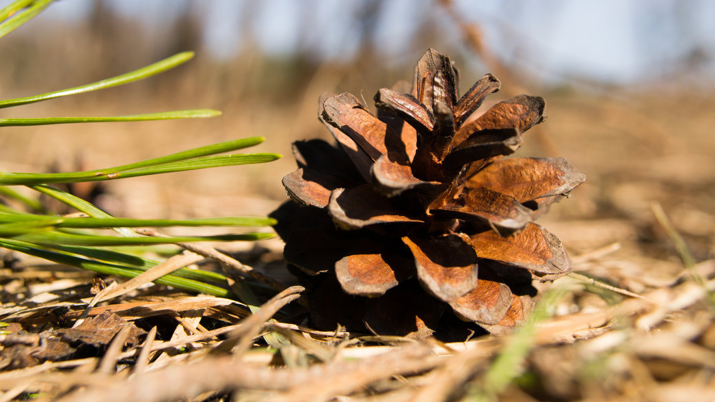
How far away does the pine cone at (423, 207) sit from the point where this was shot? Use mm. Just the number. 92
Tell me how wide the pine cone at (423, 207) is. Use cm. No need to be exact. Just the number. 5
